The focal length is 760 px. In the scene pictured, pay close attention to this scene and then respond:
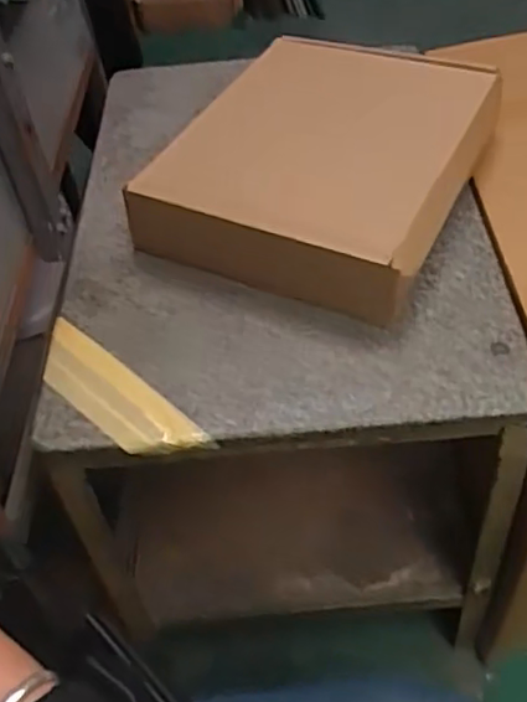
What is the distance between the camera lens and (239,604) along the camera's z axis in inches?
35.29

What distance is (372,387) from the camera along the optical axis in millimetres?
626

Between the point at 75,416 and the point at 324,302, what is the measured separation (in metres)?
0.236

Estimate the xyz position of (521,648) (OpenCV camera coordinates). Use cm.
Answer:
(31.1, 35.6, 93.9)

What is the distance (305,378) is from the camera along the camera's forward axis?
0.637m

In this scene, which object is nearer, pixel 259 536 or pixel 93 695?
pixel 93 695

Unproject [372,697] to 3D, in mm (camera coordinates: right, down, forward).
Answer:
(73, 230, 524)

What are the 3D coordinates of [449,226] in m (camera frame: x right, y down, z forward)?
(0.182, -0.122, 0.734)

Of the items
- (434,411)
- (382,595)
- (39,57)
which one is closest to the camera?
(434,411)

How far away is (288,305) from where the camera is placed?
692 millimetres

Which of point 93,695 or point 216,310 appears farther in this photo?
point 216,310

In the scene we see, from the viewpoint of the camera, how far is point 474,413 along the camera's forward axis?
0.603 metres

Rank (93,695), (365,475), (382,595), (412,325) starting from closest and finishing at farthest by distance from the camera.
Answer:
(93,695), (412,325), (382,595), (365,475)

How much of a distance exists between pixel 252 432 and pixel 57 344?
0.197 m

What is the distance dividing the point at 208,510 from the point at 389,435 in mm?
513

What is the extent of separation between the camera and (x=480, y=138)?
76.6 centimetres

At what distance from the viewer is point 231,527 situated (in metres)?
1.078

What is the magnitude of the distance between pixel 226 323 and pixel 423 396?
0.614 feet

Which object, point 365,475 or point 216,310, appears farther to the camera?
point 365,475

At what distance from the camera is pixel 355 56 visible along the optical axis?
0.789 m

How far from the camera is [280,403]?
2.038ft

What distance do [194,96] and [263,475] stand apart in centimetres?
51.3

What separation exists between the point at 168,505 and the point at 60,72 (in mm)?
587
